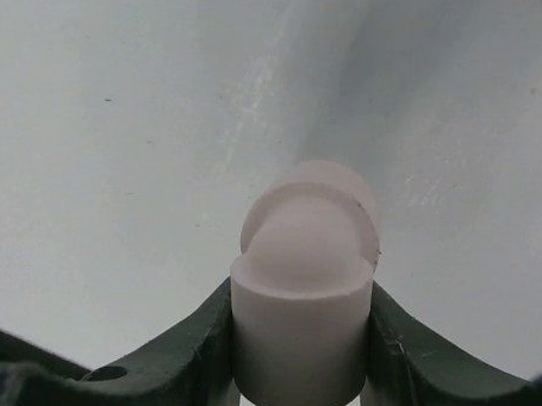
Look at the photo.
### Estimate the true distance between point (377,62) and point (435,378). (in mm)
Just about 129 millimeters.

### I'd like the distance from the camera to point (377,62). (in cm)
Its depth is about 17.0 centimeters.

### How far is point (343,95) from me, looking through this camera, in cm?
17.7 centimeters from the camera.

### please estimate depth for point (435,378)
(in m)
Approximately 0.068 meters.

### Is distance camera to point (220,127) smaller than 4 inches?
No.

